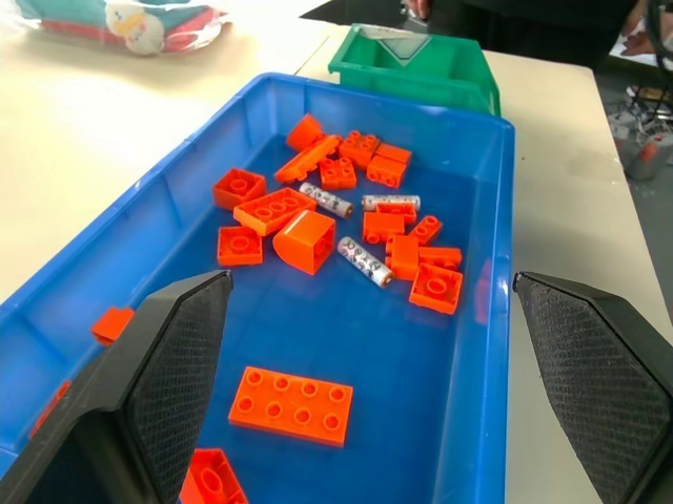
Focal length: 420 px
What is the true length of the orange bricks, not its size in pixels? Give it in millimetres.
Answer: 59mm.
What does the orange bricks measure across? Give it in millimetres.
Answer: Roughly 30mm.
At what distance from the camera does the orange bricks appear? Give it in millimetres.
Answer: Depth: 215mm.
